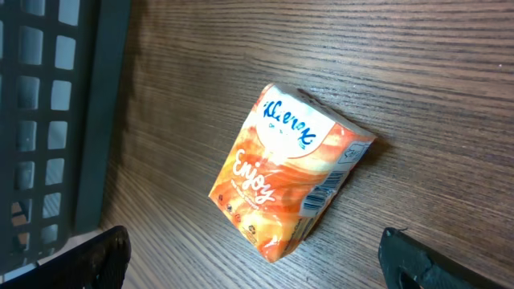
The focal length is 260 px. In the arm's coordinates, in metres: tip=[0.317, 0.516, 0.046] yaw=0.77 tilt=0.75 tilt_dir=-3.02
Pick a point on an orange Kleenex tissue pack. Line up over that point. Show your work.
Orange Kleenex tissue pack: at (299, 148)
Where the gripper would land: (288, 222)
Gap right in the picture ≈ 0.007 m
Gap up in the picture ≈ 0.033 m
Picture right, in the arm's axes = (cos(yaw), sin(yaw)) = (cos(0.77), sin(0.77)) = (0.718, 0.696)
Picture up, in the arm's axes = (-sin(yaw), cos(yaw)) = (-0.696, 0.718)
Move = gap right · picture right + gap up · picture up = 0.007 · (0.718, 0.696) + 0.033 · (-0.696, 0.718) = (-0.018, 0.029) m
Goal = tip + move = (0.317, 0.516) + (-0.018, 0.029) = (0.299, 0.545) m
Distance to move = √((-0.018)² + 0.029²) = 0.034 m
Lined up before the move (within 0.02 m)? 0.034 ≥ 0.02, so no
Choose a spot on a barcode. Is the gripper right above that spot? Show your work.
Barcode: at (332, 181)
Where the gripper would land: (288, 222)
Gap right in the picture ≈ 0.015 m
Gap up in the picture ≈ 0.019 m
Picture right, in the arm's axes = (cos(yaw), sin(yaw)) = (cos(0.77), sin(0.77)) = (0.718, 0.696)
Picture up, in the arm's axes = (-sin(yaw), cos(yaw)) = (-0.696, 0.718)
Move = gap right · picture right + gap up · picture up = 0.015 · (0.718, 0.696) + 0.019 · (-0.696, 0.718) = (-0.002, 0.024) m
Goal = tip + move = (0.317, 0.516) + (-0.002, 0.024) = (0.315, 0.540) m
Distance to move = √((-0.002)² + 0.024²) = 0.024 m
Lined up (within 0.02 m)? 0.024 ≥ 0.02, so no
